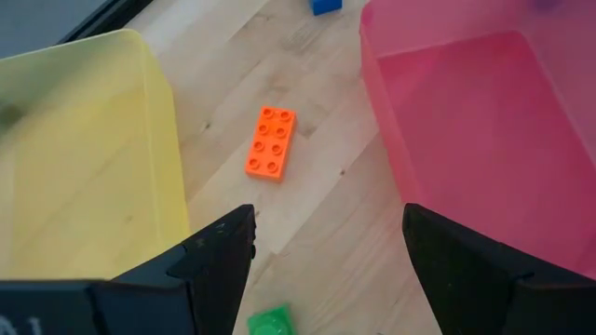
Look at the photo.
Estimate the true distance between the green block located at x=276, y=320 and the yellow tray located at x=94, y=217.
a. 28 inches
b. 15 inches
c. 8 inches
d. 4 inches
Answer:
c
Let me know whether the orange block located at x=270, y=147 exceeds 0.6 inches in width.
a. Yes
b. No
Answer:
a
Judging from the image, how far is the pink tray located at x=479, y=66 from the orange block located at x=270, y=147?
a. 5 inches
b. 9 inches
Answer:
b
